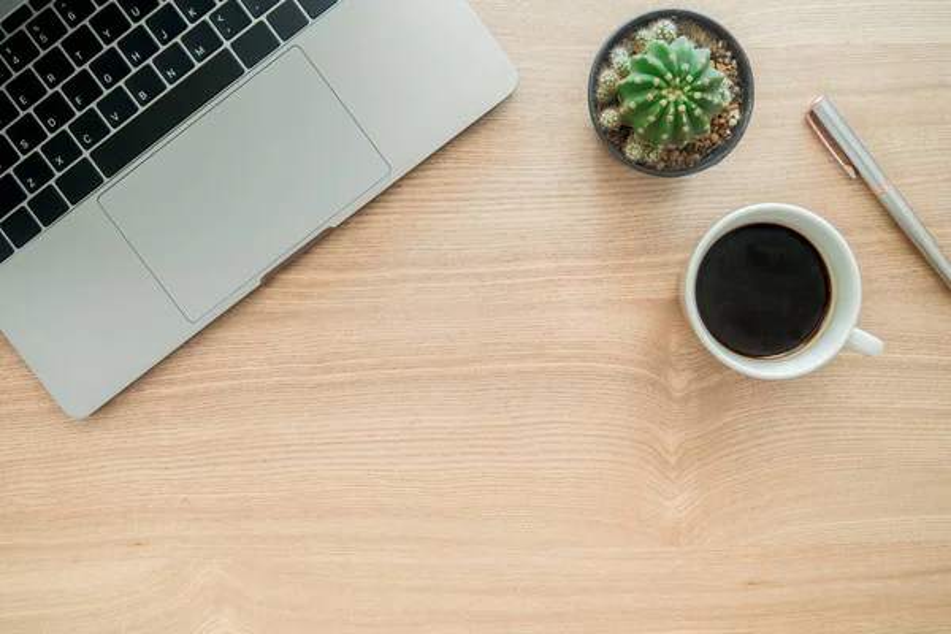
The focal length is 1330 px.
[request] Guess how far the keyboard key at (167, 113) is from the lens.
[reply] 68 cm
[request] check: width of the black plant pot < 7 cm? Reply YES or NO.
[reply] NO
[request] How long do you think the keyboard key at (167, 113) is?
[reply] 9 cm
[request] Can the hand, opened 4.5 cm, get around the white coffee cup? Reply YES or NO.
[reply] NO
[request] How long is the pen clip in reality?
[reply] 4 cm
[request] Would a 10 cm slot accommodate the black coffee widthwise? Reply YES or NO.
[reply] YES
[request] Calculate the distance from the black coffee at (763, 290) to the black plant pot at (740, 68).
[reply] 11 cm
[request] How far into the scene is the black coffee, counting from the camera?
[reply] 69 cm
